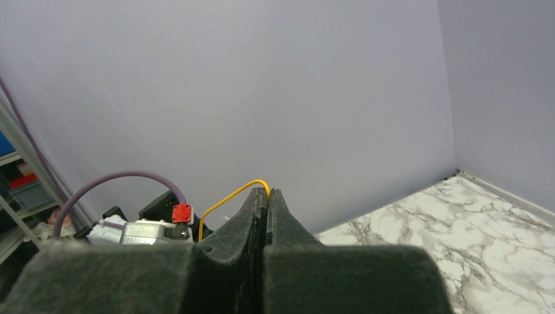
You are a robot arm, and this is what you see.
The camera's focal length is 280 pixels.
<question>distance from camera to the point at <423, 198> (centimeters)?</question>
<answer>81.9</answer>
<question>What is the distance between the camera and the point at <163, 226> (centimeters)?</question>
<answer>27.8</answer>
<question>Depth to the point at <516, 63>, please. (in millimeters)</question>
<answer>597</answer>
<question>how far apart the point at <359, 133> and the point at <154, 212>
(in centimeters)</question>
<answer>60.4</answer>
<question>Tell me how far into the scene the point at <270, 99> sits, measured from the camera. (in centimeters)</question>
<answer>71.9</answer>
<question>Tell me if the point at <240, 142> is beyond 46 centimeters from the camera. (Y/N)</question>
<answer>Y</answer>
